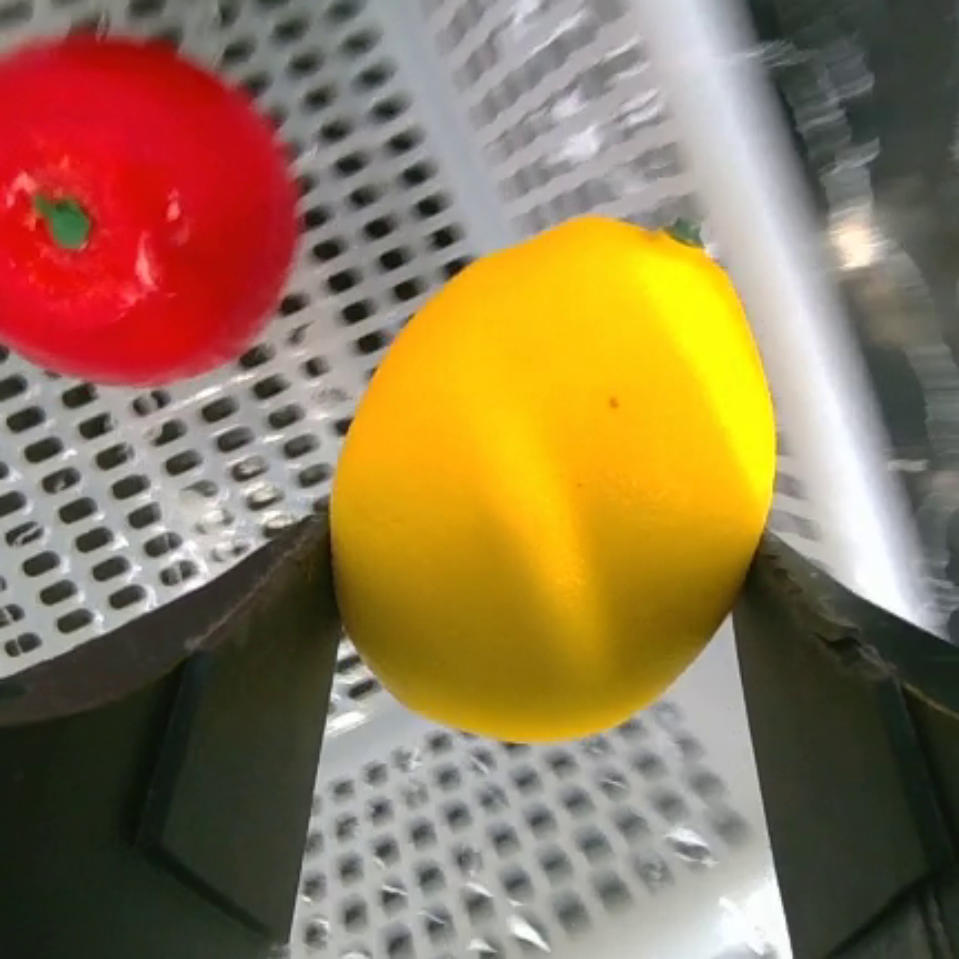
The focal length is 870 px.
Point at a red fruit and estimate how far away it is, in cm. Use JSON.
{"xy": [107, 205], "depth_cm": 16.7}
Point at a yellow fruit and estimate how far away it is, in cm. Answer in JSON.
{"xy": [551, 482], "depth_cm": 11.9}
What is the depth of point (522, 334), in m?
0.123
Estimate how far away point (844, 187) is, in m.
0.269
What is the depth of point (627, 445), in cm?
12.0
